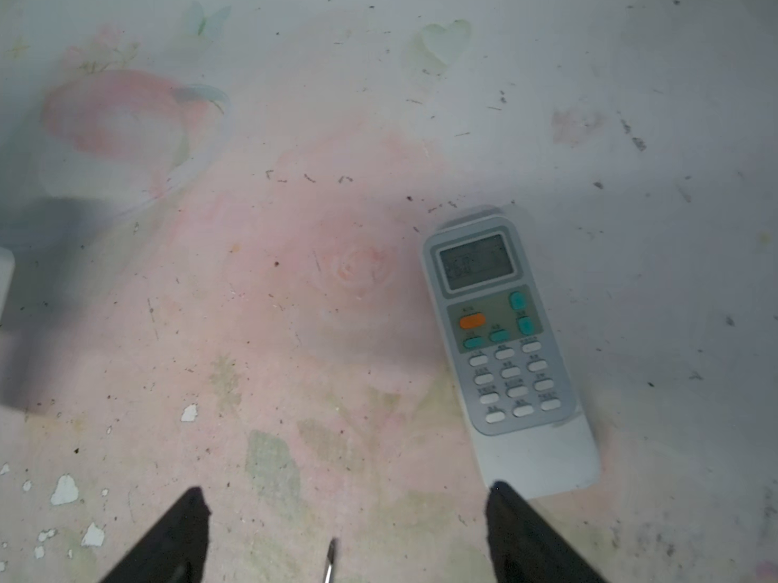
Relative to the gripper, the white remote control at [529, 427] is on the right.
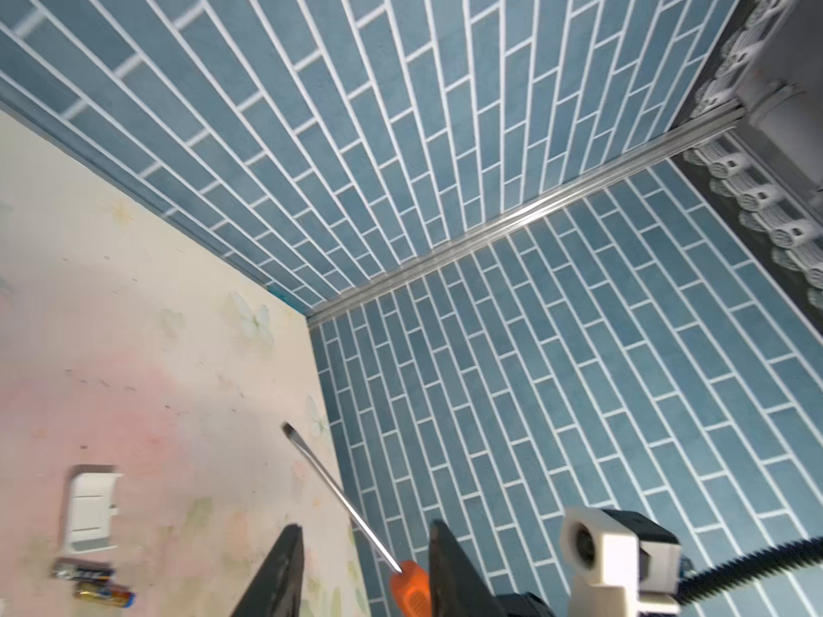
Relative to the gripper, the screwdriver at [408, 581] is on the right.
